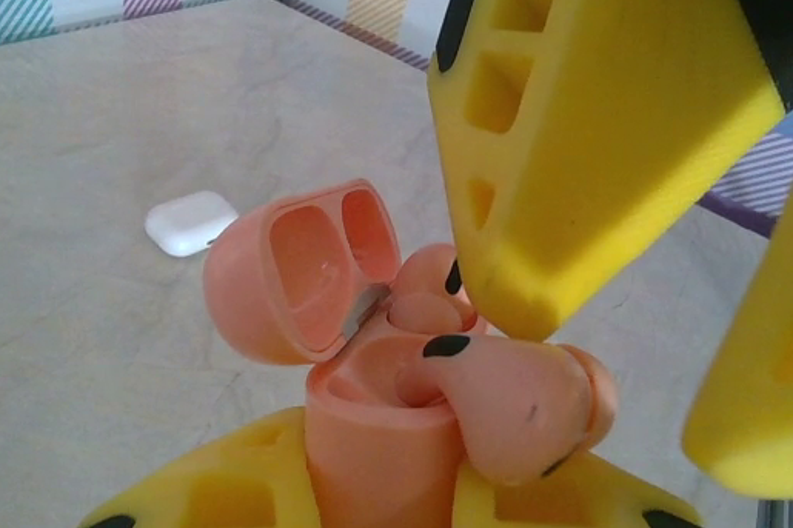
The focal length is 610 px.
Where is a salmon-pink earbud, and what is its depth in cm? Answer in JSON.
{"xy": [528, 402], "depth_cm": 5.8}
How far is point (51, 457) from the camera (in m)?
0.28
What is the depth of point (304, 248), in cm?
8.6
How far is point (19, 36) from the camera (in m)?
0.60
